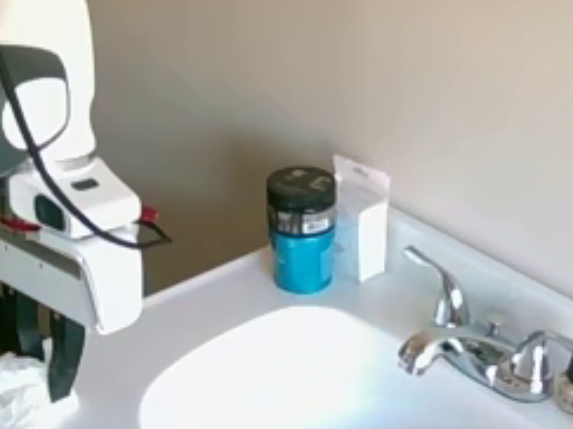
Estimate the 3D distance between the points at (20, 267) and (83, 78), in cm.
16.8
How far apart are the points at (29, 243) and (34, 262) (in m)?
0.015
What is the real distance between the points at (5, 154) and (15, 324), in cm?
23.6
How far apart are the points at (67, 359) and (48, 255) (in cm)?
9.5
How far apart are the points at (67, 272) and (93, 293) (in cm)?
3.6
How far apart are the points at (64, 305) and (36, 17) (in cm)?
21.7
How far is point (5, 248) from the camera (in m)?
0.744
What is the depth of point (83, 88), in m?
0.673
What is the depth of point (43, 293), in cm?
73.0
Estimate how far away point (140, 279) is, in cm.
70.7
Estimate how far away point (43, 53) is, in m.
0.612
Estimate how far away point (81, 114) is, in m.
0.684
